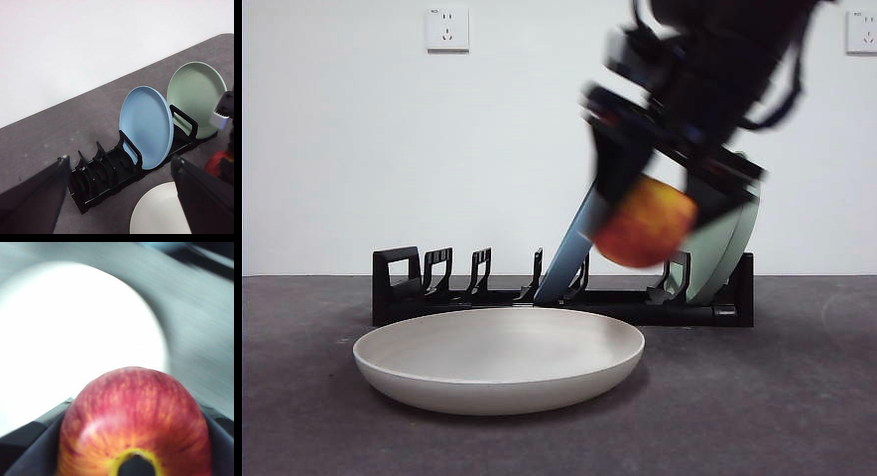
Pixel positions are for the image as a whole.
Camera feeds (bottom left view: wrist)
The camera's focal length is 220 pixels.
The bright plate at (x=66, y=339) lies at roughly 0.24 m from the camera.
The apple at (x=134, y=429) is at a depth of 0.08 m.
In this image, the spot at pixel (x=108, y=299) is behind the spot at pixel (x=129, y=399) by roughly 0.14 m.
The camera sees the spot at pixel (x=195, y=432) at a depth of 0.08 m.
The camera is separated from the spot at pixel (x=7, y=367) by 0.25 m.
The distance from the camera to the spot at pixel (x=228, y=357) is 0.20 m.
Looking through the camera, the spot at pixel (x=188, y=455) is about 0.08 m away.
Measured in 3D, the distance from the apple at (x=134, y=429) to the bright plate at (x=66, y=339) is 0.18 m.
